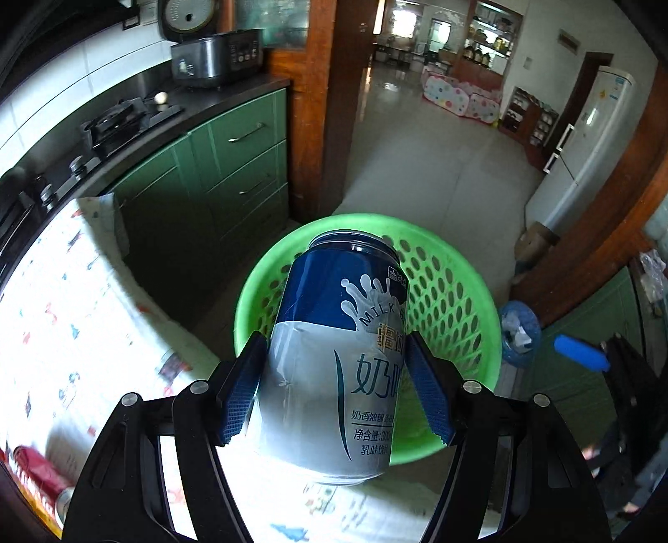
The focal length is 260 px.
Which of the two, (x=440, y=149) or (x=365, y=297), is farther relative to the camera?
(x=440, y=149)

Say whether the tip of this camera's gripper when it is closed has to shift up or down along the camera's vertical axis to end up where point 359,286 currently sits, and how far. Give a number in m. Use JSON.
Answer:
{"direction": "up", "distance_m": 0.028}

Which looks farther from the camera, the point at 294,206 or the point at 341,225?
the point at 294,206

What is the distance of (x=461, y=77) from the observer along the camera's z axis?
3033 millimetres

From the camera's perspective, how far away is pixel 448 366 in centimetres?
8.7

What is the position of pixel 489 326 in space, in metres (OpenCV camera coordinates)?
(0.168, 0.062, 0.244)

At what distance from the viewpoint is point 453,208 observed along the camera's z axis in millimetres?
1559

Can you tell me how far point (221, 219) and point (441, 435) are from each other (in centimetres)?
87.1

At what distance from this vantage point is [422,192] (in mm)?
1613

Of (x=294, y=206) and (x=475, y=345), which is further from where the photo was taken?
(x=294, y=206)

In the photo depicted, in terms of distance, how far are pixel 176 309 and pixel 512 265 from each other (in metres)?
1.751

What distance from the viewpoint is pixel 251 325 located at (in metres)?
0.225

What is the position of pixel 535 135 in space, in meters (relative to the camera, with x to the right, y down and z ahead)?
(2.857, -1.919, 2.475)

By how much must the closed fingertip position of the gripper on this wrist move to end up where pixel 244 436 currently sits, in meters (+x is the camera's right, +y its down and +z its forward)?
(-0.066, 0.085, 0.018)

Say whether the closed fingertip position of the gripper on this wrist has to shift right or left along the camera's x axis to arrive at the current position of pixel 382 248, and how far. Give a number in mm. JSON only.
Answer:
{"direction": "right", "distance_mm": 22}

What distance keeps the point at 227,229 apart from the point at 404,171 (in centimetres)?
137.0

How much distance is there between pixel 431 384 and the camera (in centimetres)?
8.2

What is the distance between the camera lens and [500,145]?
246.8 cm

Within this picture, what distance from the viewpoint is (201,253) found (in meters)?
0.782

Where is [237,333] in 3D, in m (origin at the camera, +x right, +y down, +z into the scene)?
(-0.087, 0.056, 0.211)

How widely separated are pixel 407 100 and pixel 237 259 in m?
3.124

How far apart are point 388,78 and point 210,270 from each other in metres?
4.426

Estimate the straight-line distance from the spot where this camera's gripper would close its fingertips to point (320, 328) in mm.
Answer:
37

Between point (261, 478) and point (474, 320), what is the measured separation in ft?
0.886

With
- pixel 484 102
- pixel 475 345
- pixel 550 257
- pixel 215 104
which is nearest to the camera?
pixel 475 345

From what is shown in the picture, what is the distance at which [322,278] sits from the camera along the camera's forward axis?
0.107 meters

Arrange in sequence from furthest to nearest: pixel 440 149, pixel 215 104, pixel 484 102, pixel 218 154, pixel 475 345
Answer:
pixel 484 102, pixel 440 149, pixel 218 154, pixel 215 104, pixel 475 345
